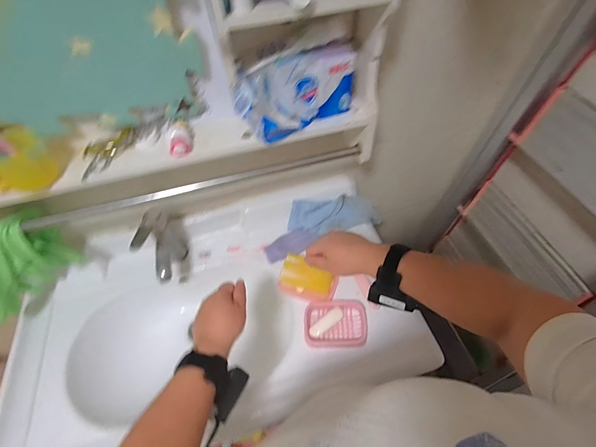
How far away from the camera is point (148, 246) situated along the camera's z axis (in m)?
0.795

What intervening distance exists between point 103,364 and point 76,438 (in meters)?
0.134

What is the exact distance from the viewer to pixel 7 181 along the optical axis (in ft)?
1.437

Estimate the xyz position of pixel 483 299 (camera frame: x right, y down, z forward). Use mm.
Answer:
(213, 87, 361)

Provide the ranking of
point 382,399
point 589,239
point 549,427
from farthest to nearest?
point 589,239 > point 382,399 > point 549,427

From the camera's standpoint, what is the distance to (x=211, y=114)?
550 millimetres

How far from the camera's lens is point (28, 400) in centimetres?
58.8

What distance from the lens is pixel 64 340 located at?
0.672 m

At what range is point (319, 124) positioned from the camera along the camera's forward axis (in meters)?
0.540

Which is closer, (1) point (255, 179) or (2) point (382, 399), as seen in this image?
(2) point (382, 399)

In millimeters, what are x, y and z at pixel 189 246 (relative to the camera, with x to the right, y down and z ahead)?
(-266, 55, 768)

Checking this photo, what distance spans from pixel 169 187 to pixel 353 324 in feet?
1.564

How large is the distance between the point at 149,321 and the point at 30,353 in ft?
0.727

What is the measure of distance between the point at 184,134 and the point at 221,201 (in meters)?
0.279

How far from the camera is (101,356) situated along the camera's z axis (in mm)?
682

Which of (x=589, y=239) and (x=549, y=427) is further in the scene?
(x=589, y=239)

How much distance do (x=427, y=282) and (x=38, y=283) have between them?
80.0cm

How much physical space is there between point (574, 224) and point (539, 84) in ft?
0.896

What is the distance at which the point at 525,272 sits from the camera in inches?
26.46

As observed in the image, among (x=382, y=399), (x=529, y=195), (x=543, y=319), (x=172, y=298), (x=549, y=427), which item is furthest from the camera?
(x=172, y=298)

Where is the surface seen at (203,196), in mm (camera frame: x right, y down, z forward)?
(-223, -63, 741)

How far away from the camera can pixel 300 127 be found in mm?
524

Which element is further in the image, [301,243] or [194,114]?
[301,243]
